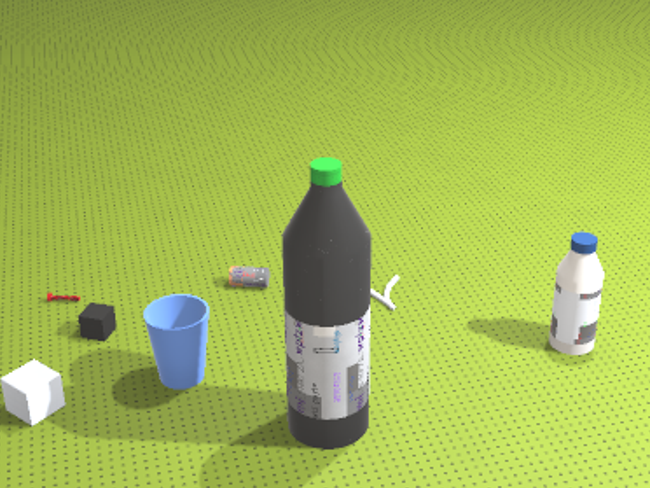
**Question:** I'd like the distance from the camera to the bottle at (327, 313). [inches] Leave out the unit.
**Answer:** 40

**Question:** Any idea how far the block at (96, 322) is from the bottle at (327, 313) in inches? Leave out the unit.
**Answer:** 15

**Question:** What's nearer the camera in this picture, the cube at (32, 392) or the spot at pixel (14, 95)?
**Answer:** cube at (32, 392)

**Question:** What depth does the camera see the cup at (182, 343) at in inches? Leave out the unit.
**Answer:** 45

